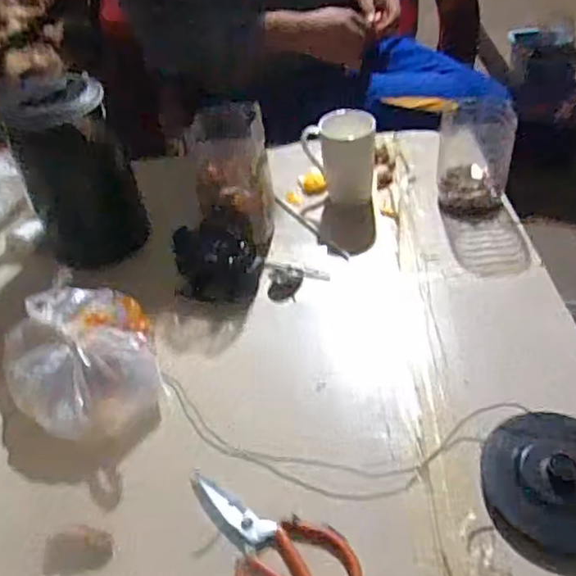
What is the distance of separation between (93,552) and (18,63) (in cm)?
120.7

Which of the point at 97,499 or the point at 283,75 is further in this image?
the point at 283,75

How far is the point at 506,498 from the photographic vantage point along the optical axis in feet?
1.907

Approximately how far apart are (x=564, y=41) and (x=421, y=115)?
804mm

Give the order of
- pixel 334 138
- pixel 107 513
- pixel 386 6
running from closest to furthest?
pixel 107 513
pixel 334 138
pixel 386 6

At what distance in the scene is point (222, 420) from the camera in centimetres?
68.3

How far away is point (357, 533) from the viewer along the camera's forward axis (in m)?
0.587

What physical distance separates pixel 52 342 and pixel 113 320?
69 millimetres

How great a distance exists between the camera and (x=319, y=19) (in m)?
1.043

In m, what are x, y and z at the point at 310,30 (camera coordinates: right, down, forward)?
(0.038, -0.442, 1.054)

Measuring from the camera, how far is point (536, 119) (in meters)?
1.703

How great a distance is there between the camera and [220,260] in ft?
2.667

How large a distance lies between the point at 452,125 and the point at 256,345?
44.3 cm

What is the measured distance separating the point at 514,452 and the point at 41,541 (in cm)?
46.1

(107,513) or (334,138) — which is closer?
(107,513)

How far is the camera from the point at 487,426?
629 millimetres

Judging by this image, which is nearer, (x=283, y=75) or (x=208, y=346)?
(x=208, y=346)

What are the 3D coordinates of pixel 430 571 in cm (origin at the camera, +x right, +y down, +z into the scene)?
(12.5, 24.8, 55.1)

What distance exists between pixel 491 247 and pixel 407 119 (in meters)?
0.393

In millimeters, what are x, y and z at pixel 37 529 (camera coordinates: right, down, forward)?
(-240, 232, 612)

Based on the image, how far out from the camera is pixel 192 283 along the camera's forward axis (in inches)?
32.03

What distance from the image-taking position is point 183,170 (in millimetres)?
894

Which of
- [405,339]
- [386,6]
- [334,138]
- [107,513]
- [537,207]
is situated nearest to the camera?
[107,513]
